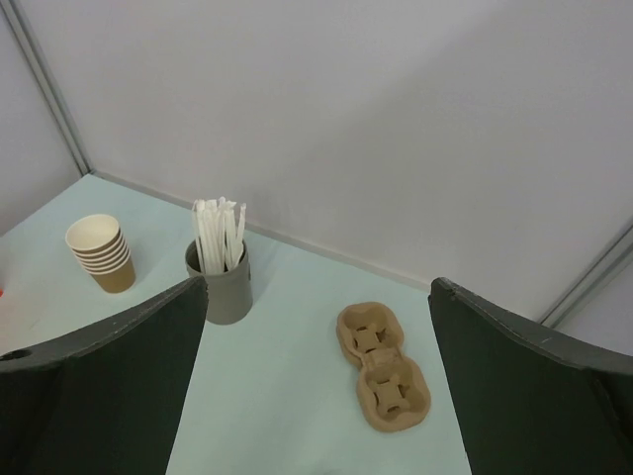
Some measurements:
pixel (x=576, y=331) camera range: 26.9 inches
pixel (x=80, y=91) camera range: 34.0 inches
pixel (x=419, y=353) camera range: 28.6 inches
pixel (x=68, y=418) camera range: 2.7 inches
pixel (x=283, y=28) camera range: 23.4 inches
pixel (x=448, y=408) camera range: 26.1 inches
